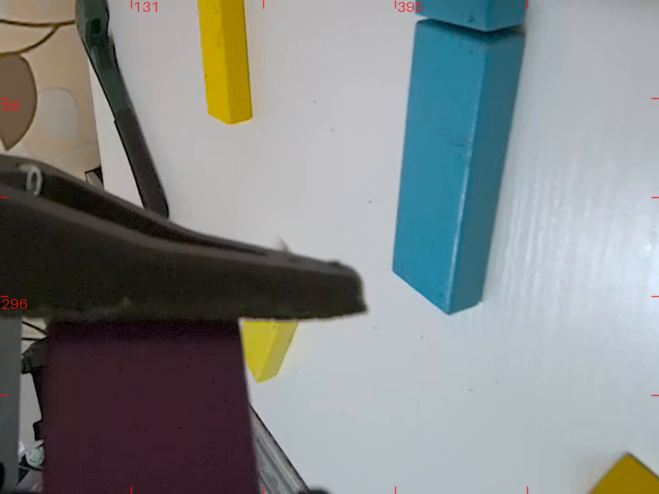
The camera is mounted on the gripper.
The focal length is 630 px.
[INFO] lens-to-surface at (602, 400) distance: 21 cm
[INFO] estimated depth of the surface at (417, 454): 29 cm
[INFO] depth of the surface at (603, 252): 19 cm
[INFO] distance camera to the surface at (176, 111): 40 cm
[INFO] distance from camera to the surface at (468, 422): 26 cm
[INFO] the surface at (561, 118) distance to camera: 19 cm
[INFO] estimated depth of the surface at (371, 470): 33 cm
